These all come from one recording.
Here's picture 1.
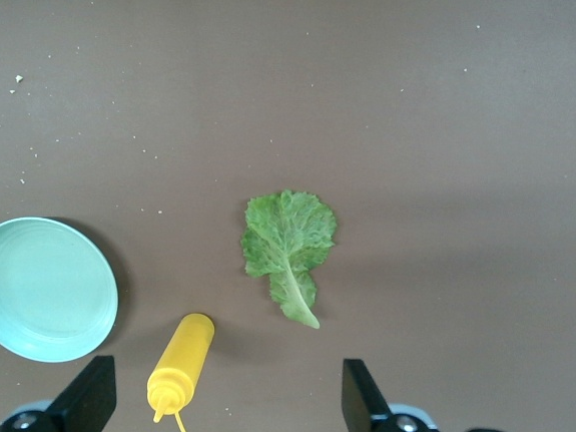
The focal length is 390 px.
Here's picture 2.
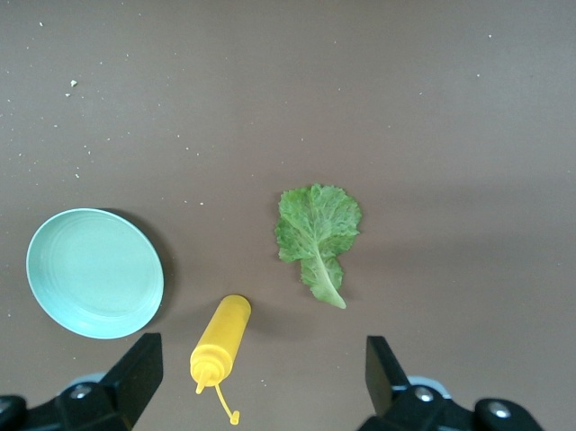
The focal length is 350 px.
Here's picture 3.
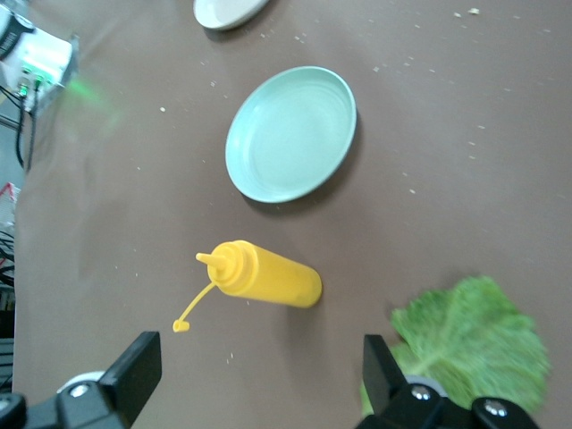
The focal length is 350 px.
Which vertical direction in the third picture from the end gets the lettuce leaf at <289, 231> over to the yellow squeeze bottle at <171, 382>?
down

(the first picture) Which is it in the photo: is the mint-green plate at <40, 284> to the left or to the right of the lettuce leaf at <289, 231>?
left

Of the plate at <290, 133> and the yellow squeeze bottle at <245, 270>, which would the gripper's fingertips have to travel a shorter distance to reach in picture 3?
the yellow squeeze bottle

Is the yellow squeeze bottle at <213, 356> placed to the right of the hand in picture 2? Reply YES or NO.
NO

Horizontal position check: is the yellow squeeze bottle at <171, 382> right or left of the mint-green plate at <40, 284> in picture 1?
right

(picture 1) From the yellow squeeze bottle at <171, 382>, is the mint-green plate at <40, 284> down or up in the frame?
up

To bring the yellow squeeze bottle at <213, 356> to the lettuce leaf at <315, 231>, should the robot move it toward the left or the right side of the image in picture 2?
right

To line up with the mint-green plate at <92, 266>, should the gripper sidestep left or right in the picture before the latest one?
left

